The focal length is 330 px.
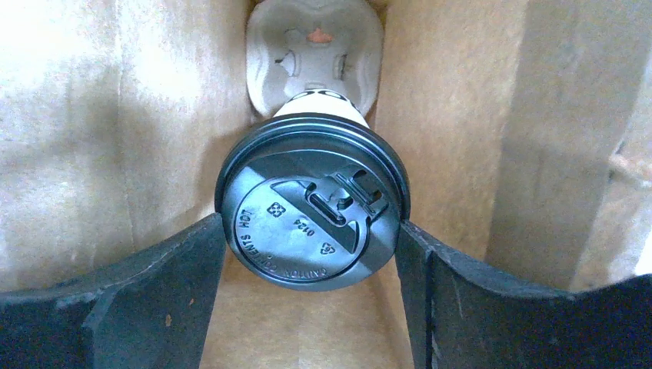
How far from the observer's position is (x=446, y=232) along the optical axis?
6.47 inches

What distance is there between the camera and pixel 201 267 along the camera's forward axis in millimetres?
118

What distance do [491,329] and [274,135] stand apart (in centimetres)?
9.9

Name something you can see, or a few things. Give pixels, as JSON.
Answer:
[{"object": "coffee cup", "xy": [321, 104]}]

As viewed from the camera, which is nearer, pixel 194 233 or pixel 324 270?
pixel 194 233

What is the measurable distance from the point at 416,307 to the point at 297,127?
0.258 feet

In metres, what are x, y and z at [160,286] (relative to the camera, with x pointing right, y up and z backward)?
(-0.044, -0.028, -0.089)

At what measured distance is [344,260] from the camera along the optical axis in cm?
14.6

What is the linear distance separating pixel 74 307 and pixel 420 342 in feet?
0.313

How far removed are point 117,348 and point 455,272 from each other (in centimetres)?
8.0

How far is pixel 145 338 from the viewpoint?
82 mm

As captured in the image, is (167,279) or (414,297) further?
(414,297)

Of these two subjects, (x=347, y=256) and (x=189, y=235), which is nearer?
(x=189, y=235)

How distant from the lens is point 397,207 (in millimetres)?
131

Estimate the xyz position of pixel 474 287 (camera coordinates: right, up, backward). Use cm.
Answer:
(3.2, -2.2, -7.0)

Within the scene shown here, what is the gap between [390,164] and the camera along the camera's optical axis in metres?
0.134

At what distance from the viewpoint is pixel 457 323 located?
0.253 ft

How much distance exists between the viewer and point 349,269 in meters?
0.148
